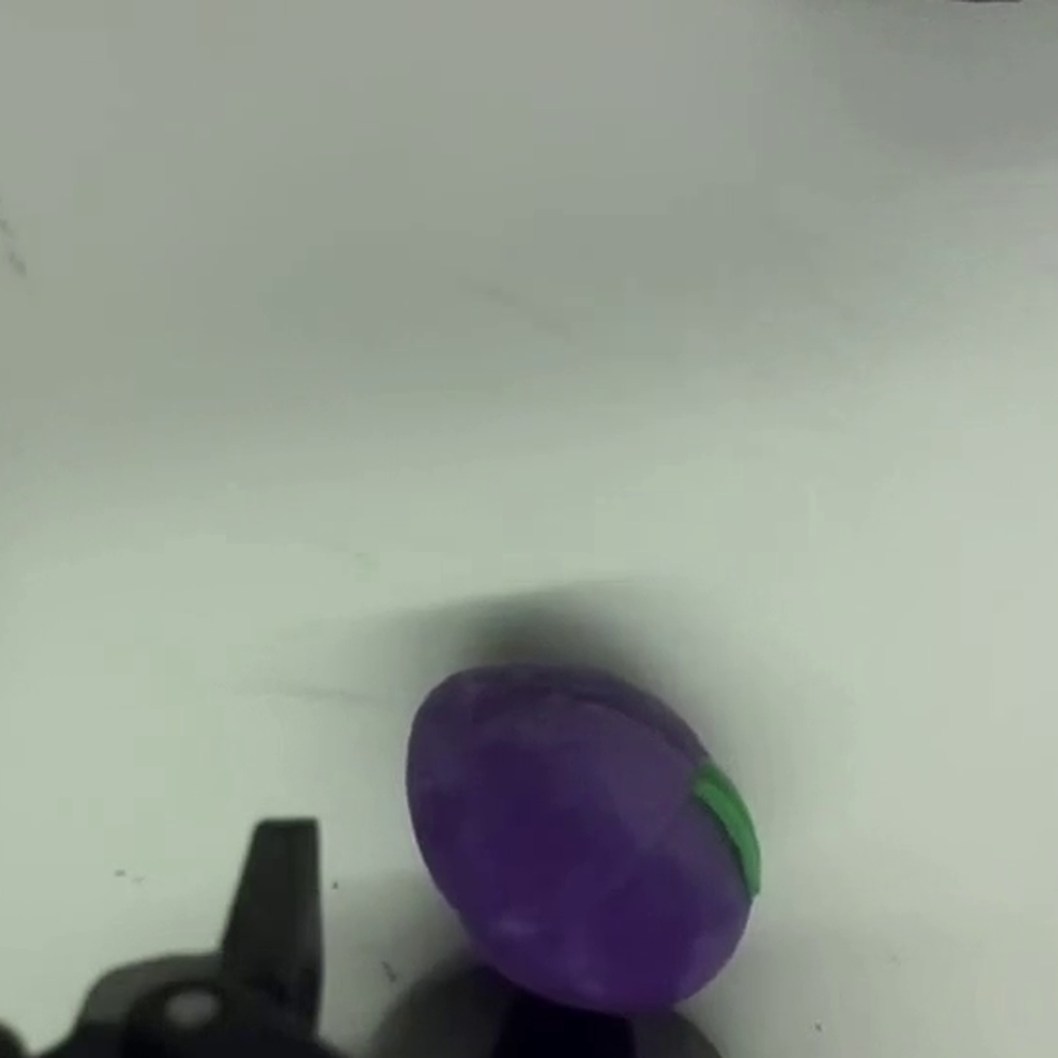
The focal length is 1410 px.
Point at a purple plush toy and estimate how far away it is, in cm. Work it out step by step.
Pixel: (575, 807)
Endpoints: (483, 669), (683, 998)
Size in pixels = √((683 - 483)² + (998 - 669)²) = 385 px
True size ≈ 8.4 cm
Distance from the camera = focal length × true size / size in pixels = 1410 × 8.4 / 385 = 30.8 cm
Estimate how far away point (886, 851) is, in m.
0.35
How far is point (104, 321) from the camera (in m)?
0.34
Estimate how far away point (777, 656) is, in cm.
34.0
